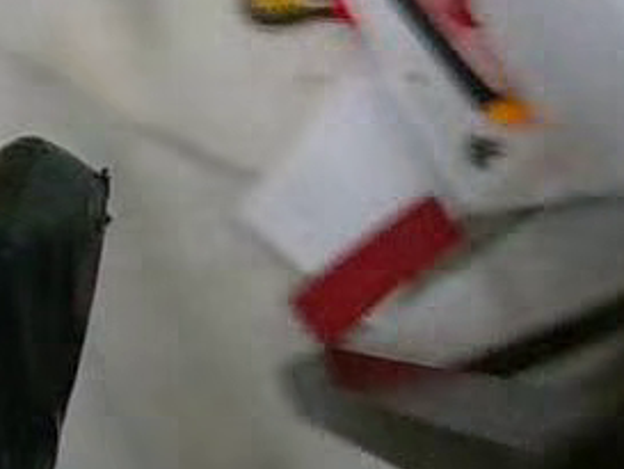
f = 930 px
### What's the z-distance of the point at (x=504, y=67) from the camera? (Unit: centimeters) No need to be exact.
The camera is 60 cm from the point at (x=504, y=67).

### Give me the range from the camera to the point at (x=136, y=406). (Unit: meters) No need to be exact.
Maybe 0.67 m.

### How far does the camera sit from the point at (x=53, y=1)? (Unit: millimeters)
Depth: 666 mm.

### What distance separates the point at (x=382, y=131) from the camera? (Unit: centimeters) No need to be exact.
That's 70 cm.

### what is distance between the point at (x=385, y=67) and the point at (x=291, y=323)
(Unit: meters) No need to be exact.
Roughly 0.20 m in a straight line.

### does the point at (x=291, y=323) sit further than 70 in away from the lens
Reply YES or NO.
NO.

